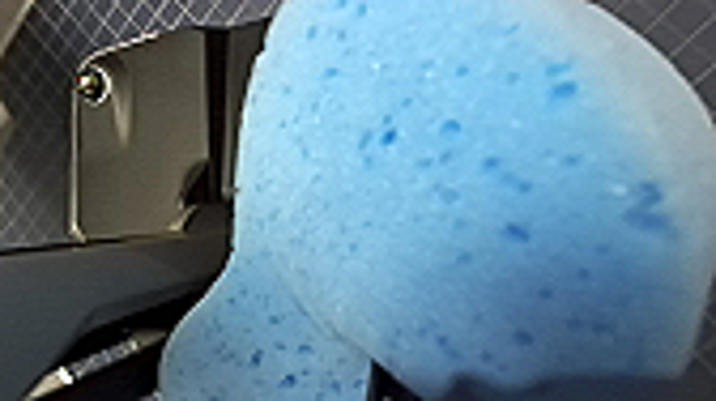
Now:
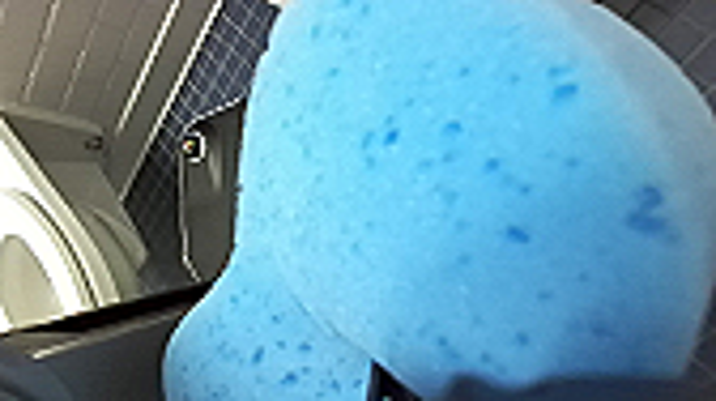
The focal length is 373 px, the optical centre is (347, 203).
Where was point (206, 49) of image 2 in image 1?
out of view
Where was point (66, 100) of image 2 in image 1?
out of view
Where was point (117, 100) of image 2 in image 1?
out of view
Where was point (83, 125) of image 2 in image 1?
out of view
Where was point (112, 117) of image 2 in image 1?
out of view
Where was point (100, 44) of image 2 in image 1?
out of view
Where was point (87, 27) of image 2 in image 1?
out of view
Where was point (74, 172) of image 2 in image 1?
out of view
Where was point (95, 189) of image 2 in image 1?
out of view
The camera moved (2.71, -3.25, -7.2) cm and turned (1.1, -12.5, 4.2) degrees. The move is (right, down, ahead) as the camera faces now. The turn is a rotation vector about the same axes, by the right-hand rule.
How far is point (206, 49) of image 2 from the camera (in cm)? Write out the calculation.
In image 1: out of view, so can't triangulate
Depth by eye: about 101.4 cm
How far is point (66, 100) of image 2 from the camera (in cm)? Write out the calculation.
In image 1: out of view, so can't triangulate
Depth by eye: about 91.8 cm
